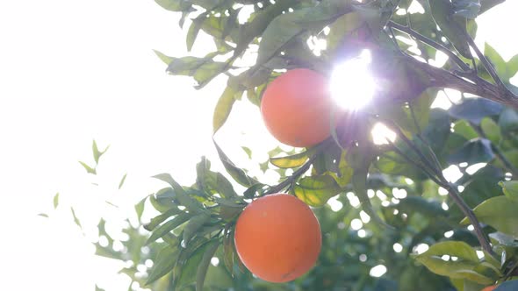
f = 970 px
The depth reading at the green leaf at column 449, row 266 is 0.867 metres.
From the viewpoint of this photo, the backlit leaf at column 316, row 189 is 0.877 metres away.
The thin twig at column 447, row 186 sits 0.883 metres from the camera.
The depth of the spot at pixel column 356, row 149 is 0.864 metres.
